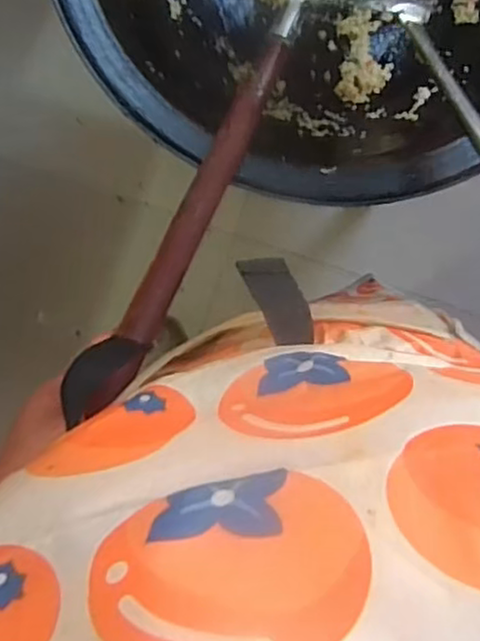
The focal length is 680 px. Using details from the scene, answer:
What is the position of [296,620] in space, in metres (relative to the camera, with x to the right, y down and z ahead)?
(0.015, 0.075, 0.191)

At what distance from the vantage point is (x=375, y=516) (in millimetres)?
214

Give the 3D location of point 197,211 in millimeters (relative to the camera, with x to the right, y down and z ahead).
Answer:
(-37, -98, 599)

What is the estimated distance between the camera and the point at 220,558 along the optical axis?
0.680 feet

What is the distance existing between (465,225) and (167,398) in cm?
111.9

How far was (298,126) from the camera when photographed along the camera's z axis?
2.486 feet

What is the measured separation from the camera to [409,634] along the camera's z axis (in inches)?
7.35

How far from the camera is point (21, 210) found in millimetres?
1409

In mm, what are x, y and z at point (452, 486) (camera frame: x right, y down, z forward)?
(66, 50, 218)

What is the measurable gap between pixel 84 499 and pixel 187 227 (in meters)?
0.381

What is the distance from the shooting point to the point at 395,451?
23.2cm

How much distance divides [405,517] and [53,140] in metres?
1.298

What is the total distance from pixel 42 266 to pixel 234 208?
0.417 metres

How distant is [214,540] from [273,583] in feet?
0.074

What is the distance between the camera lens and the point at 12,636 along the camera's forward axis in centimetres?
20.9

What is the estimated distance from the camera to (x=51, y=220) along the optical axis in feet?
4.627

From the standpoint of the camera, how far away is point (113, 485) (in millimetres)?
246
